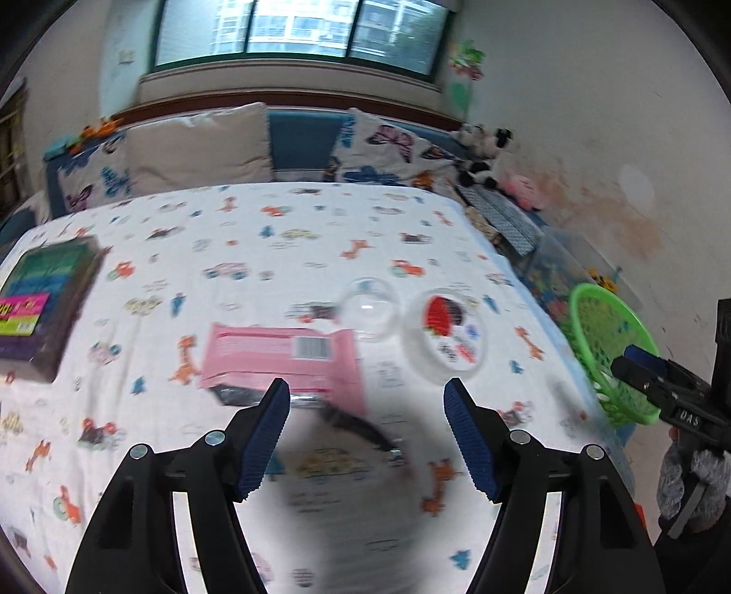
Question: In this photo, does the spot at (x=172, y=319) lie less than 12 cm from the point the shot was taken from? Format: JSON
Answer: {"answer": false}

Question: Find the depth of the spot at (x=270, y=378). I need it in cm. Format: JSON
Answer: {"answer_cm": 18.7}

Question: Is the spot at (x=375, y=158) nearer than 53 cm to the camera or not? Format: JSON
Answer: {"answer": false}

